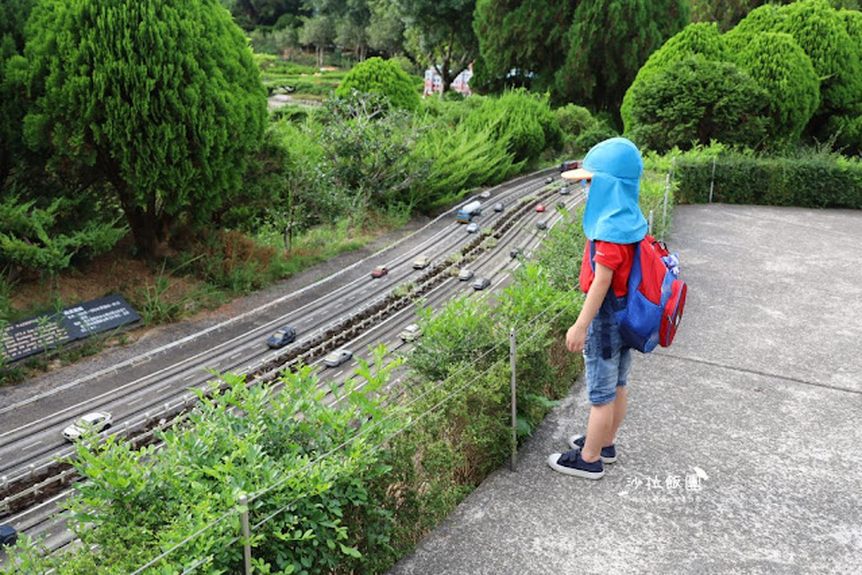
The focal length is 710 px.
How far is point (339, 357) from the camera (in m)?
8.992
